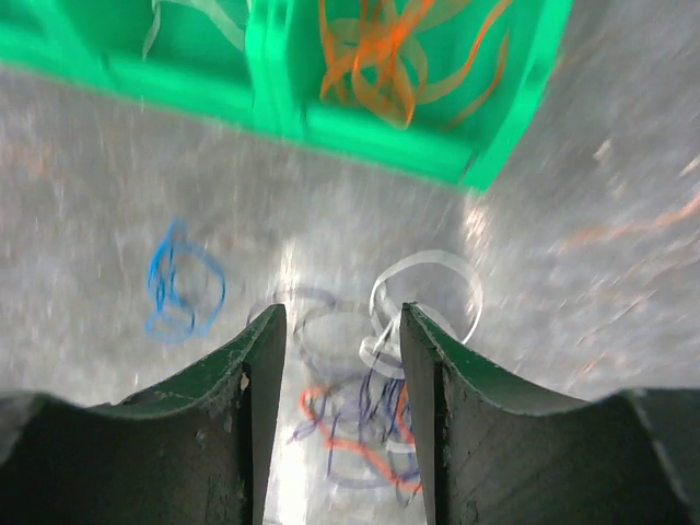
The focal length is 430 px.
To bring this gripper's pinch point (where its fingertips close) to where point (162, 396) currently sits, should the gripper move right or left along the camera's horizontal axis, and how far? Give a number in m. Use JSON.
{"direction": "left", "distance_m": 0.031}

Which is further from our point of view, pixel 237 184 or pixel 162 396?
pixel 237 184

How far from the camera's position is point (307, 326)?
0.31m

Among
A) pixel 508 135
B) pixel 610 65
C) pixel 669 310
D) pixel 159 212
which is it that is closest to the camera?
pixel 508 135

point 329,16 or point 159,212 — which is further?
point 159,212

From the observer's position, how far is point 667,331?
264 millimetres

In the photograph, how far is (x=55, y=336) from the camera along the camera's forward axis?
36.5 cm

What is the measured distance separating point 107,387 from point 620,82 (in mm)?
438

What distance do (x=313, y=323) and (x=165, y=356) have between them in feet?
0.43

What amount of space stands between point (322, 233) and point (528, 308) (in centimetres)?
14.5

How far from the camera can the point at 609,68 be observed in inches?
9.20

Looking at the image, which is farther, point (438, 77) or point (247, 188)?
point (247, 188)

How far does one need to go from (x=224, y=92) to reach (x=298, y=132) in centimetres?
4.6

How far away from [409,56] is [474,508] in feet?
0.79

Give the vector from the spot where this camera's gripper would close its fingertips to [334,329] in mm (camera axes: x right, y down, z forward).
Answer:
(-8, 30, 160)

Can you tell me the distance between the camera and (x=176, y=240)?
31.6 centimetres

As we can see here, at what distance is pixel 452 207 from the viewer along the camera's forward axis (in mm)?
270

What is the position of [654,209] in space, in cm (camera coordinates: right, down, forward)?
(17.9, -3.1, 24.7)

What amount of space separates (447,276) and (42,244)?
32.0 centimetres

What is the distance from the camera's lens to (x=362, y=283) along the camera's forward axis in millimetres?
296

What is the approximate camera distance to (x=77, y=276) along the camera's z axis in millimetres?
344

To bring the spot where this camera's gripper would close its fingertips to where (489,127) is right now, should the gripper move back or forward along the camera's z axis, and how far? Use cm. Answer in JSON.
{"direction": "forward", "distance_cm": 6.8}

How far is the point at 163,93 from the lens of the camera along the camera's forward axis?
9.78 inches

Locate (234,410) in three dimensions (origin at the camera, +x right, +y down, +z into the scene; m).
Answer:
(-0.021, 0.028, 0.081)

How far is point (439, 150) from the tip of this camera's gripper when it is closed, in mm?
116

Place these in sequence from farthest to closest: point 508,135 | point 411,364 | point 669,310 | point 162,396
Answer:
point 669,310, point 508,135, point 411,364, point 162,396

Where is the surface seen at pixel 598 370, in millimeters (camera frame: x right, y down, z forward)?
(165, 70, 279)
